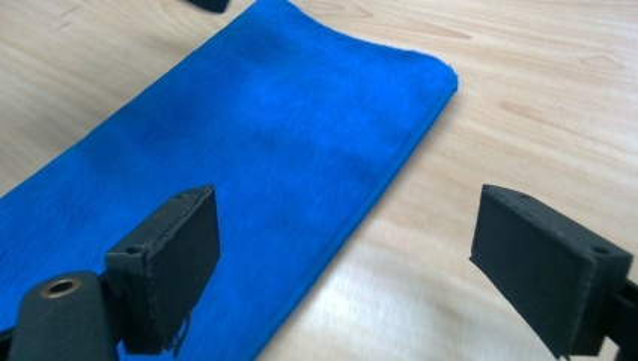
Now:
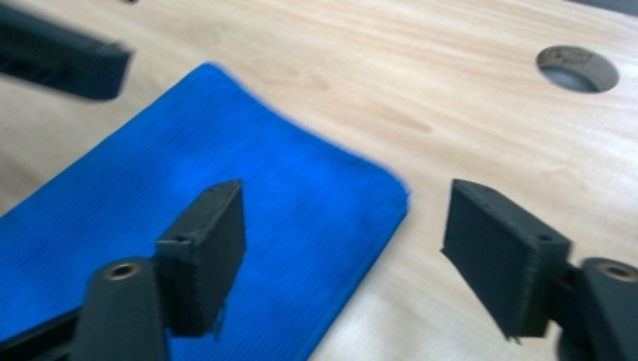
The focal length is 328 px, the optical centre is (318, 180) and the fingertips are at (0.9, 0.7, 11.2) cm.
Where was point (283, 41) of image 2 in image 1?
out of view
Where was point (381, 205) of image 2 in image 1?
[432, 83]
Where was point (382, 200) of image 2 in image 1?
[432, 80]
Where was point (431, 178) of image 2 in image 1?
[474, 70]
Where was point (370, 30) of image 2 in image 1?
out of view
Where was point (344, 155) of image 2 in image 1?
[396, 52]
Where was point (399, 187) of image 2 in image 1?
[448, 69]
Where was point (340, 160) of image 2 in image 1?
[392, 58]
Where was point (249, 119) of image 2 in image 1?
[308, 35]
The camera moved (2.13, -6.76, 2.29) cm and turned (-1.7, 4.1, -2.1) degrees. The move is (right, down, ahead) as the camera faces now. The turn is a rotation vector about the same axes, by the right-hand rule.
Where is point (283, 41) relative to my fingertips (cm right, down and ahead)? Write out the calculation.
Match in image 1: out of view, so can't triangulate
Estimated depth ≈ 24.7 cm
Right of the camera = (x - centre x) · depth / focal length = (283 - 318) · 24.7 / 328 = -2.6 cm
Down from the camera = (y - centre y) · depth / focal length = (41 - 180) · 24.7 / 328 = -10.5 cm
From the fingertips = (right, down, depth) - fingertips = (-2.6, -10.5, 24.7) - (0.9, 0.7, 11.2) = (-3.5, -11.2, 13.5) cm
Between the fingers? no
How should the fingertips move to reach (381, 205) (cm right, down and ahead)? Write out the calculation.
Match in image 1: (432, 83)
Lens distortion: small
Corrected for the turn = (432, 83) rotated by (1.7, -4.1, 2.1) degrees = (411, 78)
Parallax in y = 78 - 205 = -127 px
Pixels from centre = 78 - 180 = -102 px
Depth = (focal length · move down - pixels from centre · move ahead) / parallax = (328 · (-6.76) - (-102) · 2.29) / (-127) = (-2217.28 - (-233.58)) / (-127) = -1983.7 / (-127) = 15.6 cm
Right of the camera = (x - centre x) · depth / focal length = (381 - 318) · 15.6 / 328 = 3.0 cm
Down from the camera = (y - centre y) · depth / focal length = (205 - 180) · 15.6 / 328 = 1.2 cm
From the fingertips = (right, down, depth) - fingertips = (3.0, 1.2, 15.6) - (0.9, 0.7, 11.2) = (2.1, 0.5, 4.4) cm
Between the fingers? no
